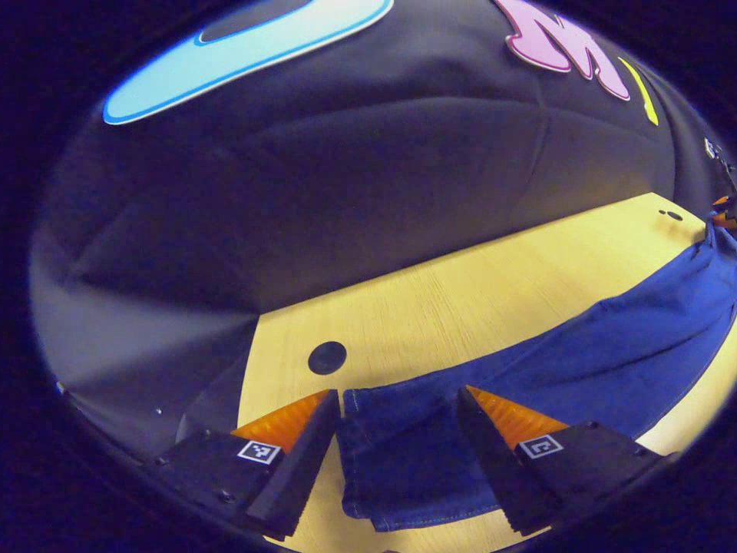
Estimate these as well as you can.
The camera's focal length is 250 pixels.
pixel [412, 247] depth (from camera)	34.0cm
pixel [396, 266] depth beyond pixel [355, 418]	16.7cm
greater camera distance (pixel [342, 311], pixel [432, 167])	pixel [342, 311]
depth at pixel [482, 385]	18.5cm
